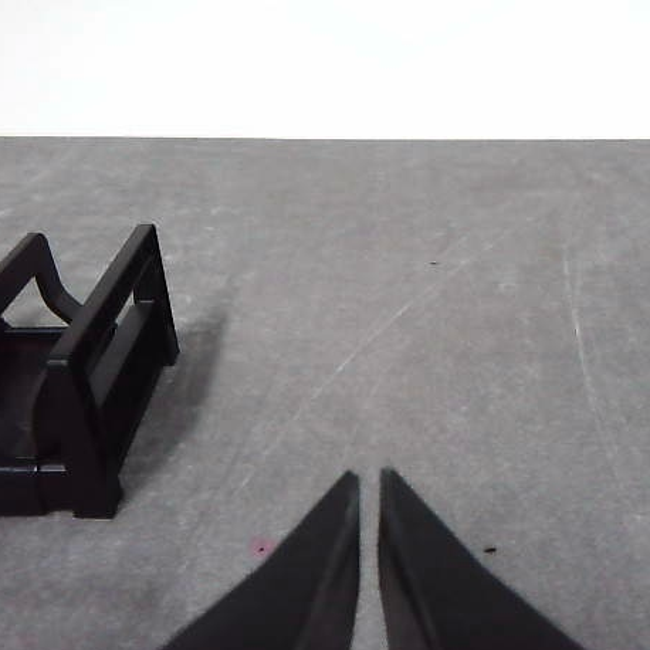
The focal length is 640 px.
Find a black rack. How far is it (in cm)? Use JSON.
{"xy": [36, 408], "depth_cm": 27.6}
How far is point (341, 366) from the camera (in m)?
0.349
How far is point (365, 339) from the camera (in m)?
0.372
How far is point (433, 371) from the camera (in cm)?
34.7
